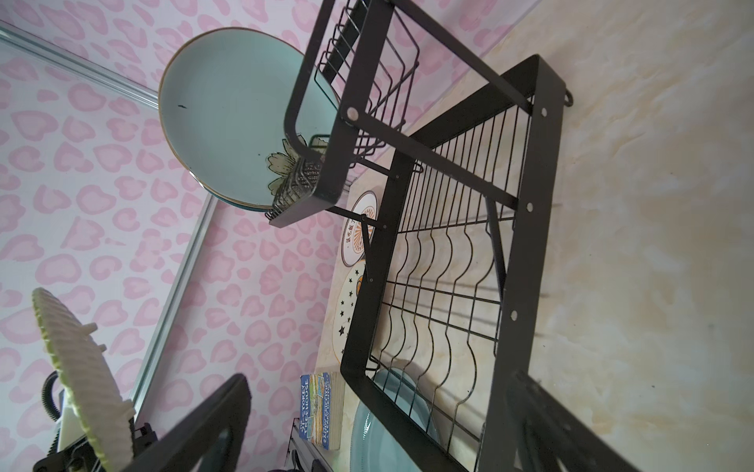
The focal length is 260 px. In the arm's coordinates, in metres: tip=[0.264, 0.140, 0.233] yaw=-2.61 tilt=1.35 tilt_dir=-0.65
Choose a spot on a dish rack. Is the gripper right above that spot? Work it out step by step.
Dish rack: pixel (443, 323)
Spot straight below the gripper: (645, 417)
Offset right in the picture ≈ -0.171 m
Offset up in the picture ≈ 0.119 m
Picture right, in the arm's axes = (cos(yaw), sin(yaw)) = (cos(-2.61), sin(-2.61)) = (-0.862, -0.507)
Picture up, in the arm's axes = (-sin(yaw), cos(yaw)) = (0.507, -0.862)
Move = offset right * picture right + offset up * picture up = -0.171 * (-0.862, -0.507) + 0.119 * (0.507, -0.862) = (0.208, -0.016) m
New position = tip + move = (0.264, 0.140) + (0.208, -0.016) = (0.472, 0.124) m
Length of the move = sqrt(0.208^2 + (-0.016)^2) = 0.209 m
Lined up (within 0.02 m)? 0.209 >= 0.02, so no
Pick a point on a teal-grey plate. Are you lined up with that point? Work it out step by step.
Teal-grey plate: pixel (229, 77)
Spot straight below the gripper: (645, 417)
Offset right in the picture ≈ -0.104 m
Offset up in the picture ≈ 0.300 m
Picture right, in the arm's axes = (cos(yaw), sin(yaw)) = (cos(-2.61), sin(-2.61)) = (-0.862, -0.507)
Picture up, in the arm's axes = (-sin(yaw), cos(yaw)) = (0.507, -0.862)
Move = offset right * picture right + offset up * picture up = -0.104 * (-0.862, -0.507) + 0.300 * (0.507, -0.862) = (0.242, -0.206) m
New position = tip + move = (0.264, 0.140) + (0.242, -0.206) = (0.506, -0.066) m
Length of the move = sqrt(0.242^2 + (-0.206)^2) = 0.318 m
Lined up (within 0.02 m)? 0.318 >= 0.02, so no
